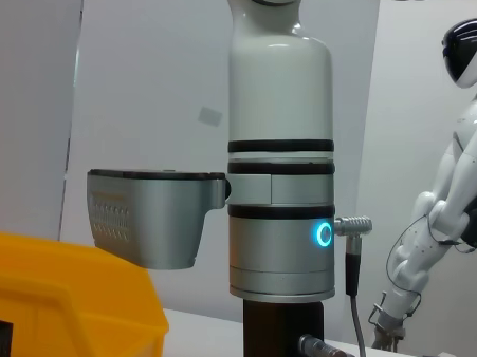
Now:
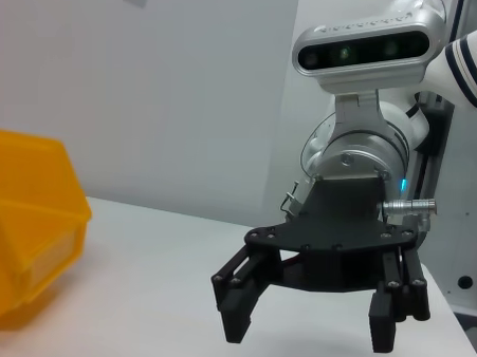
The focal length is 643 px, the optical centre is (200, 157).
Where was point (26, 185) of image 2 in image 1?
[109, 298]
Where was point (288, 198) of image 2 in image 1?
[376, 309]
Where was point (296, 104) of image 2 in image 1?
[378, 210]
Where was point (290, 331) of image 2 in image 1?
out of view
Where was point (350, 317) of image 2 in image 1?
out of view
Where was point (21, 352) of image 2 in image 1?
out of view
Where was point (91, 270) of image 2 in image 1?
out of view
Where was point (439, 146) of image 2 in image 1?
out of view
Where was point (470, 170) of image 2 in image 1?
out of view
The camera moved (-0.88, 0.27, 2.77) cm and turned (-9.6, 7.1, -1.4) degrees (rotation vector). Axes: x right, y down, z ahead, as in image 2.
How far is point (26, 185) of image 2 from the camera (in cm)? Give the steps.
Same point in image 1: (109, 298)
Lens distortion: small
Corrected for the turn = (109, 298) rotated by (9.6, -7.1, 1.4) degrees = (27, 187)
Parallax in y = 187 − 185 = 2 px, too small to triangulate
Depth ≈ 55.9 cm
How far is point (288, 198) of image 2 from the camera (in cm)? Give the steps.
Same point in image 1: (376, 309)
Lens distortion: small
Corrected for the turn = (376, 309) rotated by (9.6, -7.1, 1.4) degrees = (287, 199)
Parallax in x = 287 − 288 = -1 px, too small to triangulate
Depth ≈ 210.8 cm
